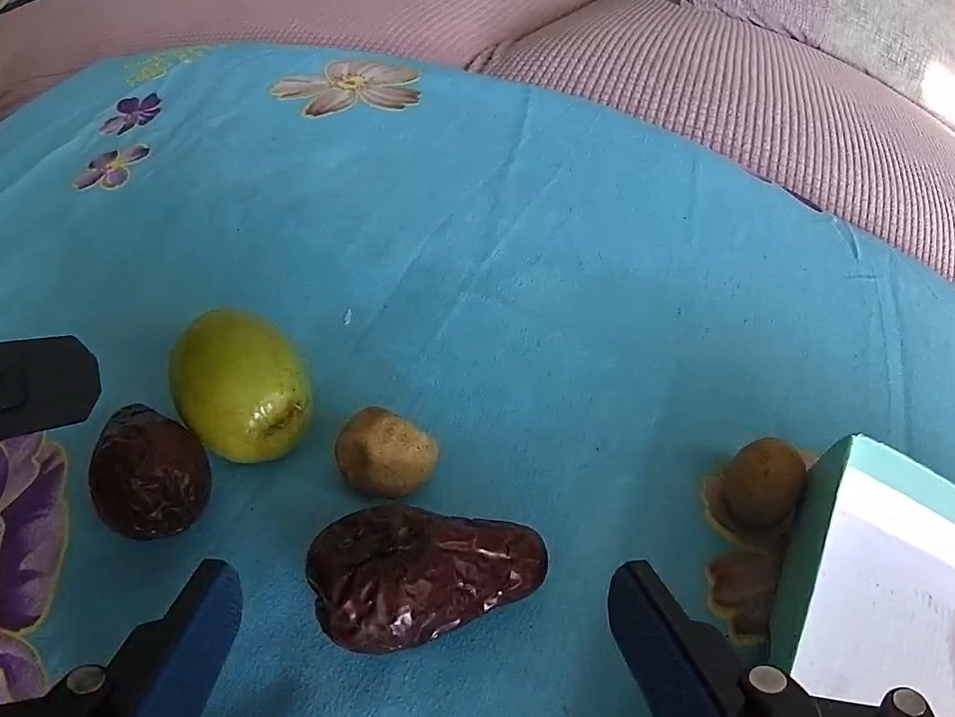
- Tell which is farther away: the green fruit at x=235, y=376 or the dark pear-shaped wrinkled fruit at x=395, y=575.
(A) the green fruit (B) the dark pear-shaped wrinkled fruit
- A
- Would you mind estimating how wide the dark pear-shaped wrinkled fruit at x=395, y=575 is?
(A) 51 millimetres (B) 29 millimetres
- B
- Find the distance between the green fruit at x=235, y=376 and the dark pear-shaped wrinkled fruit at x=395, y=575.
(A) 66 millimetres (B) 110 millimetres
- A
